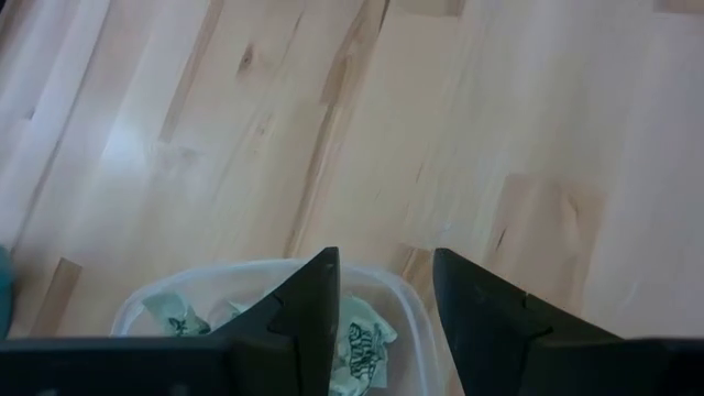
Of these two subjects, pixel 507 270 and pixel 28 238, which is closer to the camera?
pixel 507 270

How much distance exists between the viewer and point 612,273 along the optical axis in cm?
15.3

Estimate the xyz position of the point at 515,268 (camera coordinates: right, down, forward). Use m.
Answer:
(0.074, 0.031, 0.164)

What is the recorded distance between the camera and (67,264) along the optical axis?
0.788ft

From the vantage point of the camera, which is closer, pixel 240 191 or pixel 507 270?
pixel 507 270

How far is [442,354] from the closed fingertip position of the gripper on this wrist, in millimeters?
83

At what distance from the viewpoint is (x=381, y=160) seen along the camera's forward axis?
193mm

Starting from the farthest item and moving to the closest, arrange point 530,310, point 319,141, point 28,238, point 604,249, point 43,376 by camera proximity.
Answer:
1. point 28,238
2. point 319,141
3. point 604,249
4. point 530,310
5. point 43,376

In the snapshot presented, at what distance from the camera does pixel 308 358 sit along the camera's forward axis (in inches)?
2.62

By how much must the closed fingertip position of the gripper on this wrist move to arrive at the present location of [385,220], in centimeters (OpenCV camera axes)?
(0.6, -0.9, 7.6)

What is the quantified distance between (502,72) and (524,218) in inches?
3.02

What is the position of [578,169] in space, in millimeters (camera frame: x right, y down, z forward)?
(104, -15, 165)

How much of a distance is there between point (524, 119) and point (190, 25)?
0.755 ft

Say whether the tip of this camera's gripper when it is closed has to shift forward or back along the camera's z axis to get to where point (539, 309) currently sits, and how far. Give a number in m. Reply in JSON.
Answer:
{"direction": "back", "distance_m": 0.042}

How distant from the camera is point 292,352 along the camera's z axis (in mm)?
56

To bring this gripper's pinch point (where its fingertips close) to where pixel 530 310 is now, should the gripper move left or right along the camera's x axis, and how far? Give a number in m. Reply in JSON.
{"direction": "right", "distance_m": 0.023}

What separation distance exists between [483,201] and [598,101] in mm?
72

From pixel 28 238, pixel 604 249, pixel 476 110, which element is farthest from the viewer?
pixel 28 238

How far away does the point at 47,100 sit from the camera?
0.278 meters

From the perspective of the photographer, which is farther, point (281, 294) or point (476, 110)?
point (476, 110)

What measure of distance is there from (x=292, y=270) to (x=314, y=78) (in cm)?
11.4

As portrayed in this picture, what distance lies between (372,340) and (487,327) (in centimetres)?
10.5

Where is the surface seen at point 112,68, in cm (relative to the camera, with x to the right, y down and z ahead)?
(-18.2, -10.0, 26.4)

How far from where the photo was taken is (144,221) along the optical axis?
0.751ft

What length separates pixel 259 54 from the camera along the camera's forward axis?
229mm

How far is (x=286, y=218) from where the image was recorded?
0.661 ft

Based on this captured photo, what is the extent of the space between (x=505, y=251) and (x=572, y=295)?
0.108 feet
